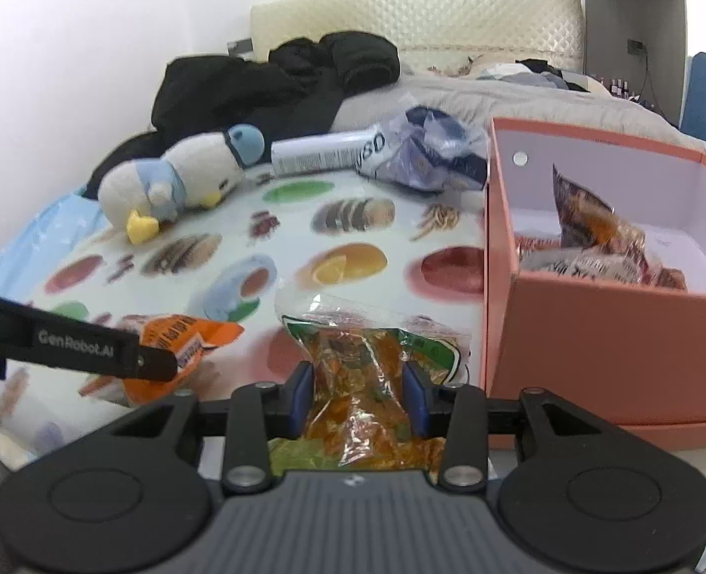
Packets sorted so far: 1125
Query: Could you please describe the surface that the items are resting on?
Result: A white surface with colourful printed pictures
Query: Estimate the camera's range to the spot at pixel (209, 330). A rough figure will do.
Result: 0.23 m
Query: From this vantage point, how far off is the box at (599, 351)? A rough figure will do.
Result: 0.13 m
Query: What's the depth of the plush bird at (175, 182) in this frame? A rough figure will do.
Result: 0.45 m
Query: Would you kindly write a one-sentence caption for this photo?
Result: A black gripper holds a shiny snack packet beside an open pink box in a bedroom.
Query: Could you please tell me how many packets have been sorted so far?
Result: 1125 packets
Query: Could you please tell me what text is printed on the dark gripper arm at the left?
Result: GenRobot.AI
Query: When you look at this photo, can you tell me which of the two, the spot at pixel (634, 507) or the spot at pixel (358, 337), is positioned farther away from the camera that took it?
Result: The spot at pixel (358, 337)
